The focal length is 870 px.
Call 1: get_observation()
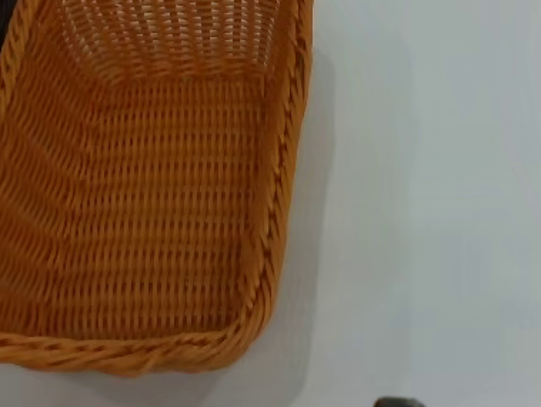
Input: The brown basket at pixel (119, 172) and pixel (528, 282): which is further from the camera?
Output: the brown basket at pixel (119, 172)
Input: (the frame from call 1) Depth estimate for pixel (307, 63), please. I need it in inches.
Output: around 20.9 inches
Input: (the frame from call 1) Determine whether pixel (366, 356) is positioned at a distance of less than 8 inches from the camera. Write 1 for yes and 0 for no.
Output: 0
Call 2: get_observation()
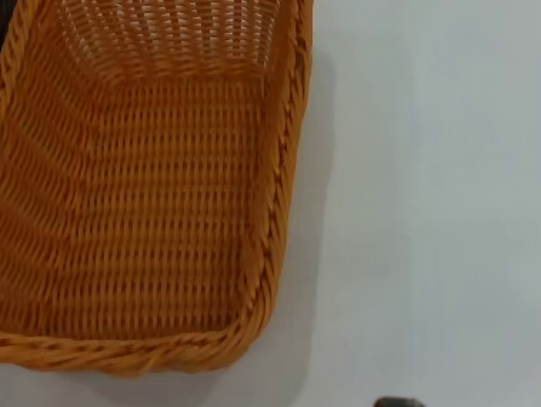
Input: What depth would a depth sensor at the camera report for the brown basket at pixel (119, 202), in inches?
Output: around 22.9 inches
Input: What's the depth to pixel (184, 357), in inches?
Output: around 16.4 inches
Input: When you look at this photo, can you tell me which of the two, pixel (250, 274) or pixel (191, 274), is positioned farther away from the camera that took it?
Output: pixel (191, 274)
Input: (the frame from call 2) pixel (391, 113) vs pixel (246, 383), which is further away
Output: pixel (391, 113)
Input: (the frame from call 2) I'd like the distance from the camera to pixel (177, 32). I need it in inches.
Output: around 24.7 inches
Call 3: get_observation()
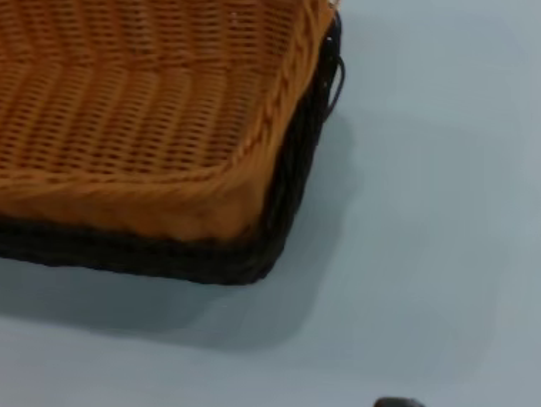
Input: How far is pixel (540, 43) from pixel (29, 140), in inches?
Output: around 14.4 inches
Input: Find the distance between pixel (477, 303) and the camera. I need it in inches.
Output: around 20.3 inches
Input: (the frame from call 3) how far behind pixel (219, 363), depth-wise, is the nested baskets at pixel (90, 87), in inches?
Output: around 3.9 inches
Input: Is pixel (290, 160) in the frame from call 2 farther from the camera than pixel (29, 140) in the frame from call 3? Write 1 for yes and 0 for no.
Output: 0
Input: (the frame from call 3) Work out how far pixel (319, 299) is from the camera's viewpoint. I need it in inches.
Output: around 20.8 inches
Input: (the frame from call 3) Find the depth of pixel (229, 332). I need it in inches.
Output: around 20.6 inches
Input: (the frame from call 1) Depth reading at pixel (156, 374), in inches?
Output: around 20.2 inches
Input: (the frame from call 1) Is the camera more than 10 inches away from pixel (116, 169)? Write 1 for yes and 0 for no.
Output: 1
